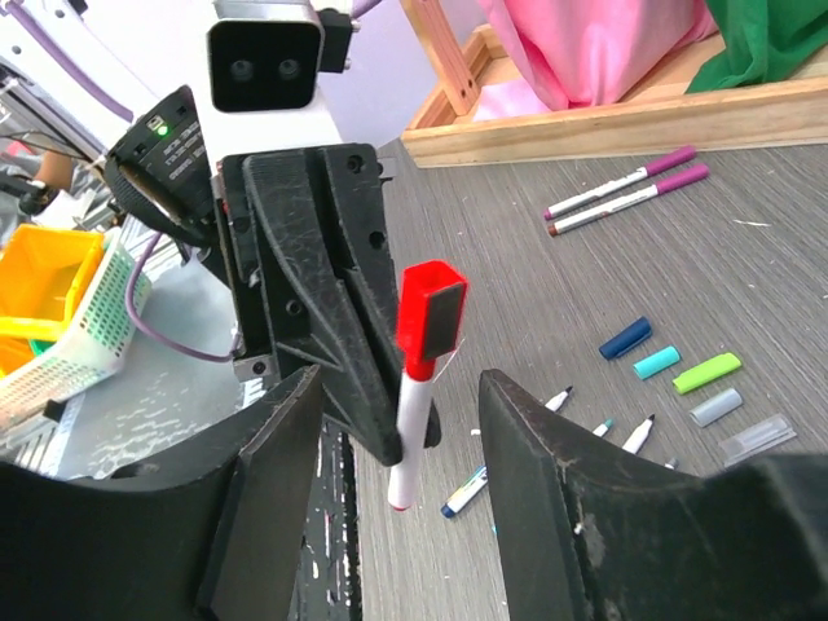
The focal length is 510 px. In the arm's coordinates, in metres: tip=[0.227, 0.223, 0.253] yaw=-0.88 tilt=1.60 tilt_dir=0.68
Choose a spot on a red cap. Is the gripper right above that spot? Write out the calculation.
Red cap: at (432, 300)
Spot straight below the gripper: (402, 379)
Gap right in the picture ≈ 0.023 m
Gap up in the picture ≈ -0.003 m
Picture right, in the arm's axes = (cos(yaw), sin(yaw)) = (cos(-0.88), sin(-0.88)) = (0.637, -0.771)
Picture up, in the arm's axes = (-sin(yaw), cos(yaw)) = (0.771, 0.637)
Move = gap right * picture right + gap up * picture up = 0.023 * (0.637, -0.771) + (-0.003) * (0.771, 0.637) = (0.012, -0.020) m
New position = tip + move = (0.227, 0.223) + (0.012, -0.020) = (0.239, 0.203) m
Length of the move = sqrt(0.012^2 + (-0.020)^2) = 0.023 m
Lined up (within 0.02 m)? 0.023 >= 0.02, so no
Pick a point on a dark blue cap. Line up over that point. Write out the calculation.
Dark blue cap: at (630, 337)
Spot straight below the gripper: (402, 379)
Gap right in the picture ≈ 0.076 m
Gap up in the picture ≈ 0.154 m
Picture right, in the arm's axes = (cos(yaw), sin(yaw)) = (cos(-0.88), sin(-0.88)) = (0.637, -0.771)
Picture up, in the arm's axes = (-sin(yaw), cos(yaw)) = (0.771, 0.637)
Move = gap right * picture right + gap up * picture up = 0.076 * (0.637, -0.771) + 0.154 * (0.771, 0.637) = (0.167, 0.040) m
New position = tip + move = (0.227, 0.223) + (0.167, 0.040) = (0.394, 0.263) m
Length of the move = sqrt(0.167^2 + 0.040^2) = 0.172 m
Lined up to begin with (within 0.02 m)? 0.172 >= 0.02, so no
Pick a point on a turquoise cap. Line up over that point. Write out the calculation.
Turquoise cap: at (668, 356)
Spot straight below the gripper: (402, 379)
Gap right in the picture ≈ 0.095 m
Gap up in the picture ≈ 0.130 m
Picture right, in the arm's axes = (cos(yaw), sin(yaw)) = (cos(-0.88), sin(-0.88)) = (0.637, -0.771)
Picture up, in the arm's axes = (-sin(yaw), cos(yaw)) = (0.771, 0.637)
Move = gap right * picture right + gap up * picture up = 0.095 * (0.637, -0.771) + 0.130 * (0.771, 0.637) = (0.161, 0.010) m
New position = tip + move = (0.227, 0.223) + (0.161, 0.010) = (0.388, 0.233) m
Length of the move = sqrt(0.161^2 + 0.010^2) = 0.161 m
Lined up to begin with (within 0.02 m)? 0.161 >= 0.02, so no
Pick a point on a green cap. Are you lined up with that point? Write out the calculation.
Green cap: at (719, 365)
Spot straight below the gripper: (402, 379)
Gap right in the picture ≈ 0.122 m
Gap up in the picture ≈ 0.113 m
Picture right, in the arm's axes = (cos(yaw), sin(yaw)) = (cos(-0.88), sin(-0.88)) = (0.637, -0.771)
Picture up, in the arm's axes = (-sin(yaw), cos(yaw)) = (0.771, 0.637)
Move = gap right * picture right + gap up * picture up = 0.122 * (0.637, -0.771) + 0.113 * (0.771, 0.637) = (0.165, -0.022) m
New position = tip + move = (0.227, 0.223) + (0.165, -0.022) = (0.392, 0.201) m
Length of the move = sqrt(0.165^2 + (-0.022)^2) = 0.166 m
Lined up (within 0.02 m)? 0.166 >= 0.02, so no
